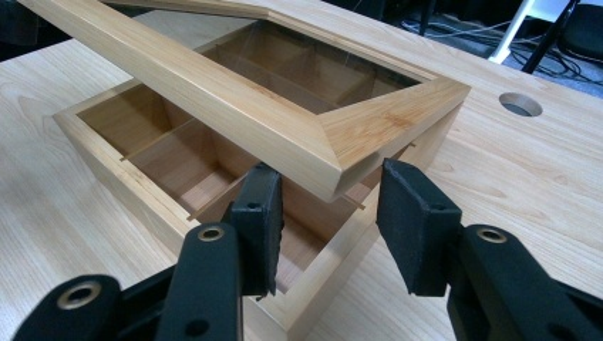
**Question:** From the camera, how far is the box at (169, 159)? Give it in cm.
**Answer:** I'd estimate 23.1cm.

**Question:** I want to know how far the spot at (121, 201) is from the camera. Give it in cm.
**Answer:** 25.3cm.

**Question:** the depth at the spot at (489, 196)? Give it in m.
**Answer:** 0.285m.

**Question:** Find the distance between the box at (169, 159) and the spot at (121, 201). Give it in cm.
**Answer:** Around 6.4cm.

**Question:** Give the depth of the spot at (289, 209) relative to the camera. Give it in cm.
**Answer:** I'd estimate 24.9cm.

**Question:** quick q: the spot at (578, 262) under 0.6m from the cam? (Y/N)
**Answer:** Y.

